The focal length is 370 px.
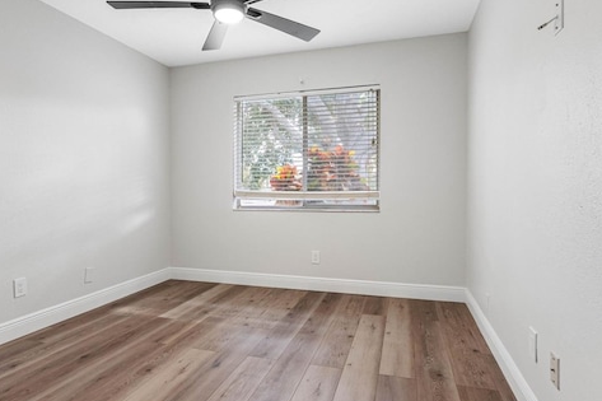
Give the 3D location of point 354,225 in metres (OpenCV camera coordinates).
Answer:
(0.52, 0.24, 3.62)

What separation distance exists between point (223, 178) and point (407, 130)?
198 centimetres

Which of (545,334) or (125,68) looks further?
(125,68)

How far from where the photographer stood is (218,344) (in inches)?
98.0

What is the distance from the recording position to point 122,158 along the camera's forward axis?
11.4 ft

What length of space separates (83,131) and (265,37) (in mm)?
1795

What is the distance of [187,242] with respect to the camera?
415cm

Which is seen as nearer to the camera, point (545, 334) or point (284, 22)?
point (545, 334)

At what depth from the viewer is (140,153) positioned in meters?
3.71

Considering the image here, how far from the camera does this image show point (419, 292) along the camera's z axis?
3.48 m

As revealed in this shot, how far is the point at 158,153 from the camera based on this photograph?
156 inches

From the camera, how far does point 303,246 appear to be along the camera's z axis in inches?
148

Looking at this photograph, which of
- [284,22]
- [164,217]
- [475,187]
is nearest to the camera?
[284,22]

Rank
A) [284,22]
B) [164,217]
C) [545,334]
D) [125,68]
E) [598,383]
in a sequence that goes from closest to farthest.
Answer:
[598,383] < [545,334] < [284,22] < [125,68] < [164,217]

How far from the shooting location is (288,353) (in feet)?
7.78

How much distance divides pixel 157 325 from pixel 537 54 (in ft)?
9.56

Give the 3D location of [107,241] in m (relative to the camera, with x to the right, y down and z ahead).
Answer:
(-1.79, 0.37, 3.34)

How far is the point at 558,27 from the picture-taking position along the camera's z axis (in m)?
1.32

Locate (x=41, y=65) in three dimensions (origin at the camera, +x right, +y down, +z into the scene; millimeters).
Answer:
(-1960, -1019, 2649)

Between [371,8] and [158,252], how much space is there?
3.20 metres

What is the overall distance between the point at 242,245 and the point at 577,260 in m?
3.14

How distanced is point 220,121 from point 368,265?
218 cm

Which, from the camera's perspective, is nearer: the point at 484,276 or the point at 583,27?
the point at 583,27
